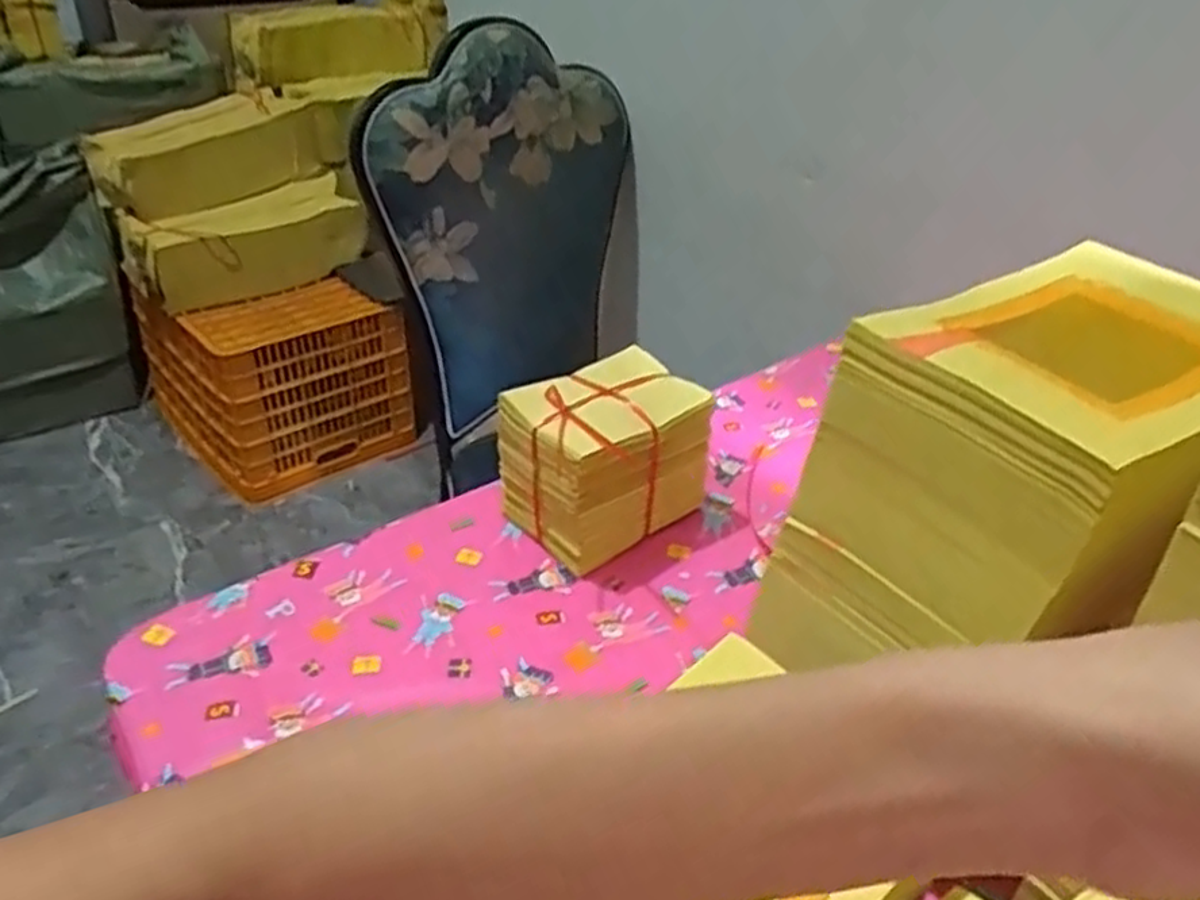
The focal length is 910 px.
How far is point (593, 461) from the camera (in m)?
0.78
